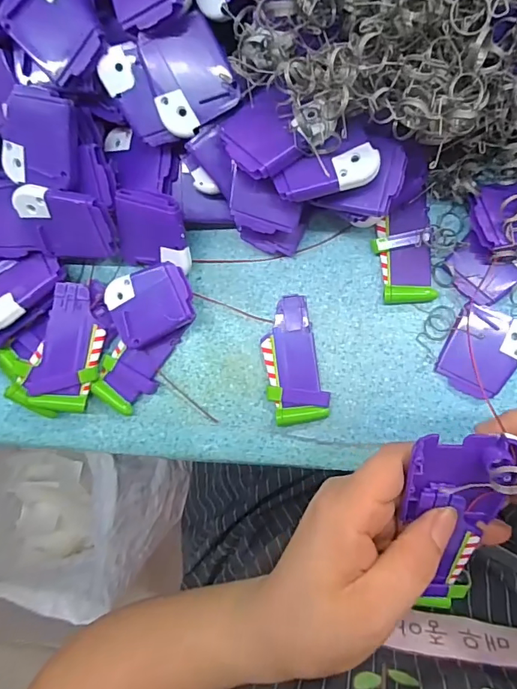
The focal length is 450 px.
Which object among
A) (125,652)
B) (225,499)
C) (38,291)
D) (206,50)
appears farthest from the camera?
(225,499)

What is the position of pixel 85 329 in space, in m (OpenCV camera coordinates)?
(-0.122, -0.013, 0.345)

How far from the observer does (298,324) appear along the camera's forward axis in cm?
32.2

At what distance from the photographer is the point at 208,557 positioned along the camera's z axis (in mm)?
475

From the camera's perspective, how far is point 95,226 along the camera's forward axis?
1.049 feet

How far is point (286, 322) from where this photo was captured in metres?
0.324

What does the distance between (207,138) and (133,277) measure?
11.3cm

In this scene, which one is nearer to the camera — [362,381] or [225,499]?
[362,381]

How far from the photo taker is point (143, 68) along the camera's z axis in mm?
272

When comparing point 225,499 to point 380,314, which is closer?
point 380,314

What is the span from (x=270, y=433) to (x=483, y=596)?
0.176 m

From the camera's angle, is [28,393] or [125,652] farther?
[28,393]

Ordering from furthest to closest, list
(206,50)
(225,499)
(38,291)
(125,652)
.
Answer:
(225,499), (38,291), (125,652), (206,50)

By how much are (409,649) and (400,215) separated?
0.900 ft

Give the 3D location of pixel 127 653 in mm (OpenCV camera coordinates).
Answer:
(-73, 177, 290)

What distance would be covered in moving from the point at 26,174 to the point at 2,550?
0.726 m

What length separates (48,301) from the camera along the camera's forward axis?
1.121 ft

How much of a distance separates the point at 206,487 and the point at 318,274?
0.297 metres

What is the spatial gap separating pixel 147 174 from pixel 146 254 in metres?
0.056

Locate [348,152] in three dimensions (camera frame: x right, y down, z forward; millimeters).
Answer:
(53, -114, 250)

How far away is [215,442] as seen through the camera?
34.3 cm

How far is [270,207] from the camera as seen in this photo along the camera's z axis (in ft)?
0.950

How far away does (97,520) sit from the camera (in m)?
0.716
